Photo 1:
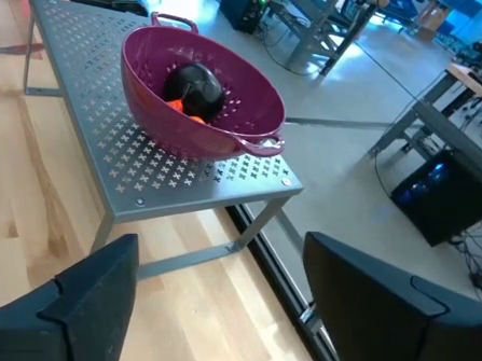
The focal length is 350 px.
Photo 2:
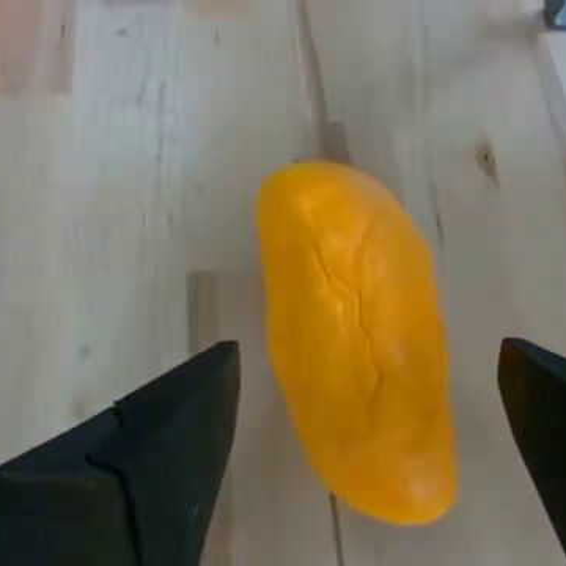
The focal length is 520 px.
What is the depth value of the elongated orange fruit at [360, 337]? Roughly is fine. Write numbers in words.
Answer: fourteen centimetres
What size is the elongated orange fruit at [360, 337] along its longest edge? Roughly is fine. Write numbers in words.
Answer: eleven centimetres
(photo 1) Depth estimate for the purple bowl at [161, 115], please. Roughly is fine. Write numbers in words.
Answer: twenty-five centimetres
